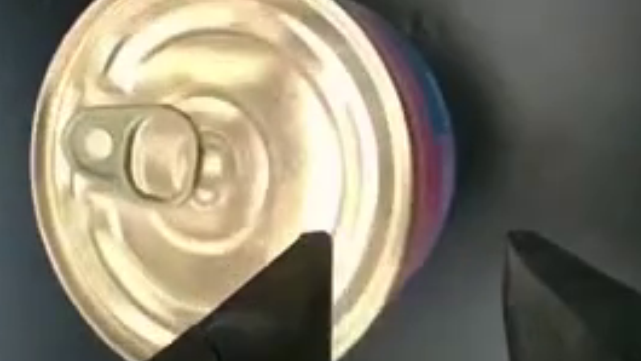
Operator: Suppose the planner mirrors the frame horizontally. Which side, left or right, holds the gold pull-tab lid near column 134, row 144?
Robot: Right
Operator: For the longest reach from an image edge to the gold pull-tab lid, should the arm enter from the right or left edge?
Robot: Right
